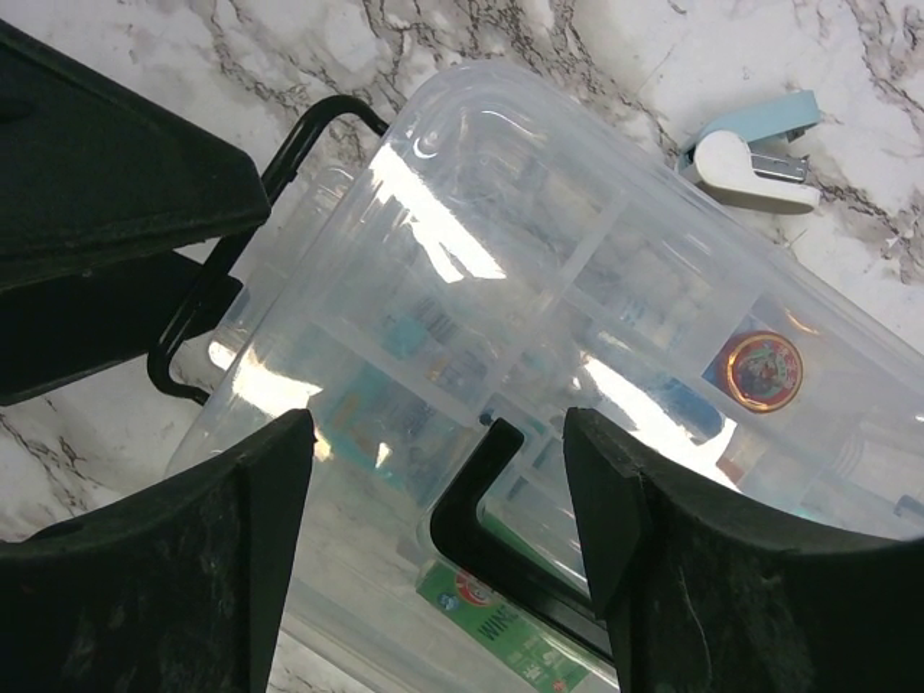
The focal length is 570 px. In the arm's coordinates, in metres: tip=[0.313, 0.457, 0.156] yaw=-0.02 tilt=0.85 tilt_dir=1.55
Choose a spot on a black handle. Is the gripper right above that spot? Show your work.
Black handle: pixel (493, 562)
Going straight down, the gripper lands at: (439, 415)
Gap right in the picture: about 0.014 m
Gap up in the picture: about -0.042 m
Picture right, in the arm's axes = (cos(yaw), sin(yaw)) = (cos(-0.02), sin(-0.02)) = (1.000, -0.020)
Picture up, in the arm's axes = (-sin(yaw), cos(yaw)) = (0.020, 1.000)
Move = gap right * picture right + gap up * picture up = 0.014 * (1.000, -0.020) + (-0.042) * (0.020, 1.000) = (0.013, -0.042) m
Target = tip + move = (0.313, 0.457) + (0.013, -0.042) = (0.326, 0.415) m
Length of the move = sqrt(0.013^2 + (-0.042)^2) = 0.044 m
Lined up (within 0.02 m)? 0.044 >= 0.02, so no
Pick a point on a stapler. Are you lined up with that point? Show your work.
Stapler: pixel (724, 162)
Going straight down, the gripper lands at: (439, 415)
Gap right in the picture: about 0.125 m
Gap up in the picture: about 0.098 m
Picture right, in the arm's axes = (cos(yaw), sin(yaw)) = (cos(-0.02), sin(-0.02)) = (1.000, -0.020)
Picture up, in the arm's axes = (-sin(yaw), cos(yaw)) = (0.020, 1.000)
Move = gap right * picture right + gap up * picture up = 0.125 * (1.000, -0.020) + 0.098 * (0.020, 1.000) = (0.127, 0.096) m
Target = tip + move = (0.313, 0.457) + (0.127, 0.096) = (0.440, 0.553) m
Length of the move = sqrt(0.127^2 + 0.096^2) = 0.159 m
Lined up (within 0.02 m)? 0.159 >= 0.02, so no
